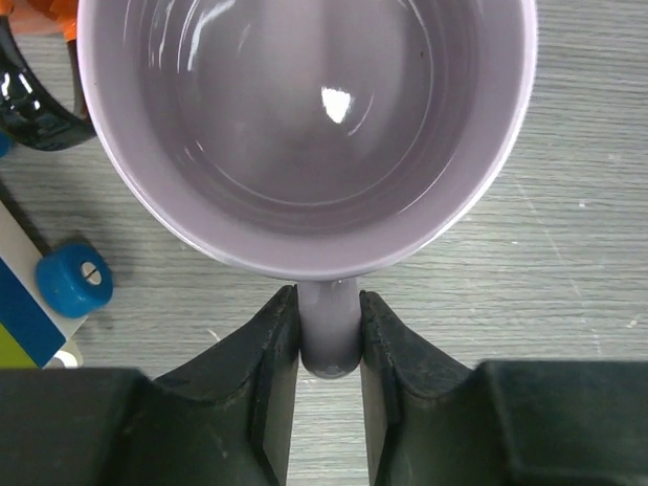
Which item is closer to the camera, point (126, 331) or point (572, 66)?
point (572, 66)

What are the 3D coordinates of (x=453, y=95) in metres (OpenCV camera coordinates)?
(0.035, -0.040, 0.122)

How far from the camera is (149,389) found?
3.9cm

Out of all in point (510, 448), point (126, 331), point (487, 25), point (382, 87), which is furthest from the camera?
point (126, 331)

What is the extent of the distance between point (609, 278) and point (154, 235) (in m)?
0.204

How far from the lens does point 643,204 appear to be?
195mm

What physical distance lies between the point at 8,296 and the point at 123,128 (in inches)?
3.63

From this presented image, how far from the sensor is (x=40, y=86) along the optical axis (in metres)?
0.103

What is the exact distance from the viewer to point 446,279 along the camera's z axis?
200 millimetres

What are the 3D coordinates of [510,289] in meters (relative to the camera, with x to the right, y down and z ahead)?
(0.085, 0.021, 0.204)

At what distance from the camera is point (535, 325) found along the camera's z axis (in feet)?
0.693

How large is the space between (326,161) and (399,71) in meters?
0.040

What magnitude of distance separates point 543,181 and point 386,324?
0.392 ft

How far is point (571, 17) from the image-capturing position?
0.169m

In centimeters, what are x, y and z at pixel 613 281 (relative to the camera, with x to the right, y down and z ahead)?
(13.5, 1.8, 20.6)

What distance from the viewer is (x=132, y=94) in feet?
0.334

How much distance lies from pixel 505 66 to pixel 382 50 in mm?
68

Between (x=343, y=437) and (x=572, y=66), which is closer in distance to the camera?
(x=572, y=66)

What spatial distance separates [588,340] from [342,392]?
0.403 feet

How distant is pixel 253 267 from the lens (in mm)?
102

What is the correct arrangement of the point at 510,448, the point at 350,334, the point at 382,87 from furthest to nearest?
the point at 382,87 → the point at 350,334 → the point at 510,448

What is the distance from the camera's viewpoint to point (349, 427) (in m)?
0.223
